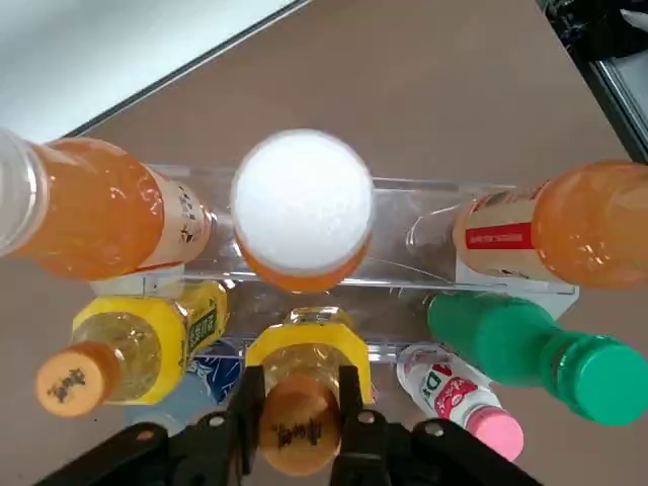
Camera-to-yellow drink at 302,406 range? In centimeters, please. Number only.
13.1
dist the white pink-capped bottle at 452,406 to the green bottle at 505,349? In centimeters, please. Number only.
9.8
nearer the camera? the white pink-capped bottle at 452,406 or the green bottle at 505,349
green bottle
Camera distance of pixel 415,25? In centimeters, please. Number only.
49.0
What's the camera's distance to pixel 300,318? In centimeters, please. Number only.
23.9
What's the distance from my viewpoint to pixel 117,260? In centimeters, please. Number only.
17.0
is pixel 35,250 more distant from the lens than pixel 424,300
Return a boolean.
False
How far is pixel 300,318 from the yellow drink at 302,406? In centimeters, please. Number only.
10.9
